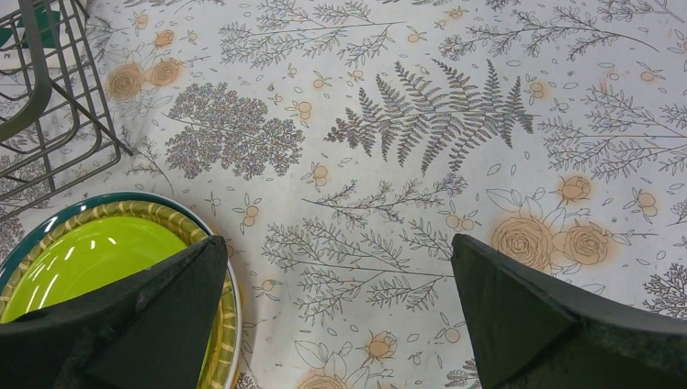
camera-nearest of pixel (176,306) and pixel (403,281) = pixel (176,306)
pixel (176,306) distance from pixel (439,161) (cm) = 23.1
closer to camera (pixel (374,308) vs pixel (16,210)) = pixel (374,308)
